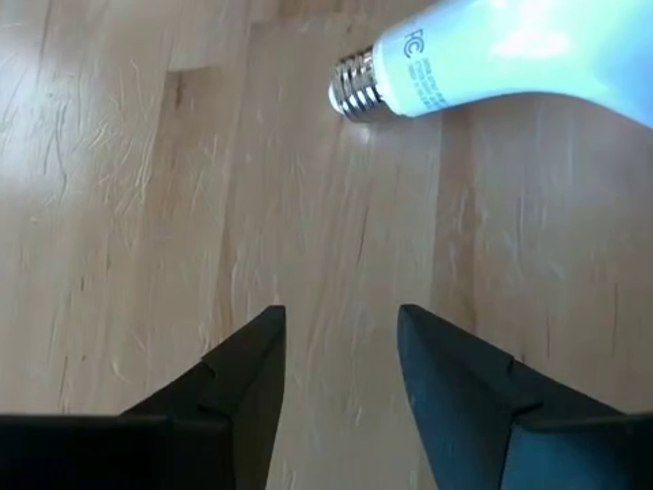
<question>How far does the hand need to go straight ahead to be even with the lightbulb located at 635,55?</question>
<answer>Approx. 1.4 cm</answer>
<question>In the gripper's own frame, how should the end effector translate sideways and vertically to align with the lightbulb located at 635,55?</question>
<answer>Right by 6.6 cm; up by 6.3 cm</answer>
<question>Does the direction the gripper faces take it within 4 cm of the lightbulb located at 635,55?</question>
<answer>No</answer>
